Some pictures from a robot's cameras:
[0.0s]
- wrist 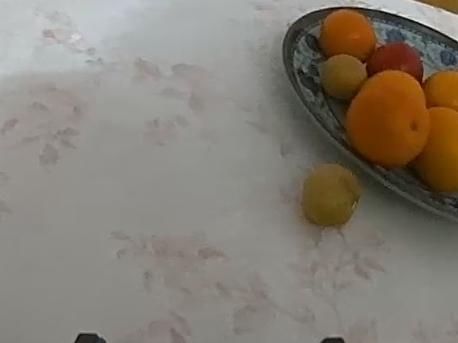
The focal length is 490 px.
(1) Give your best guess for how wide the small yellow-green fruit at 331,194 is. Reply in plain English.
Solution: Looks like 2.3 centimeters.
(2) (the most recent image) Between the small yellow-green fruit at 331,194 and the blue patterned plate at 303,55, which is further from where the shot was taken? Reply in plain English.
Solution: The blue patterned plate is further.
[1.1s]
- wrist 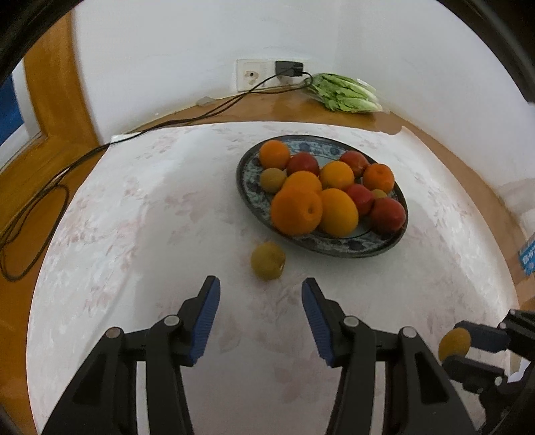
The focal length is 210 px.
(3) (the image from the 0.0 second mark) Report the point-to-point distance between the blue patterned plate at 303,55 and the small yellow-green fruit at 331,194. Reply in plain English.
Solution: My estimate is 10.3 centimeters.
